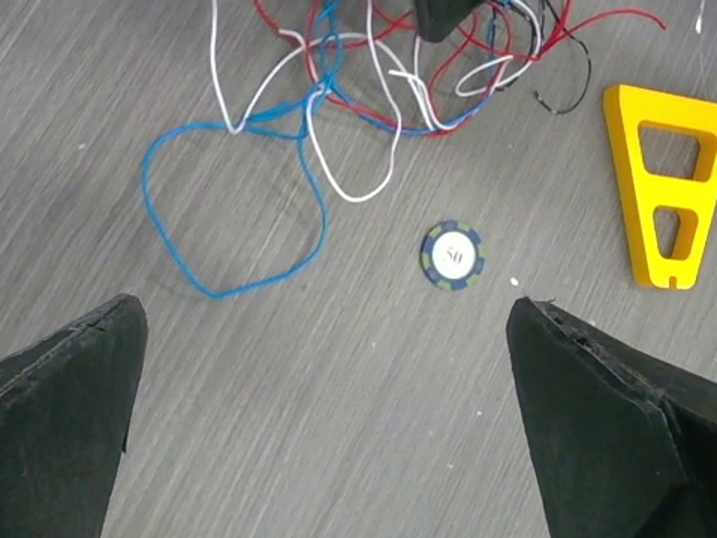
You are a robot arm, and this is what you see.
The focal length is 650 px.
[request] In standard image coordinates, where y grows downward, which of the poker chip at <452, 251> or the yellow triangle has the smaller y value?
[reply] the yellow triangle
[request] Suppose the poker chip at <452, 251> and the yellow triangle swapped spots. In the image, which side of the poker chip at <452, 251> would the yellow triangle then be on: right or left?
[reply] left
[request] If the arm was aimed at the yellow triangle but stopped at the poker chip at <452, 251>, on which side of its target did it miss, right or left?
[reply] left
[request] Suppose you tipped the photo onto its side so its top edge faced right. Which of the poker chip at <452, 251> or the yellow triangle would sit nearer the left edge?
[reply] the poker chip
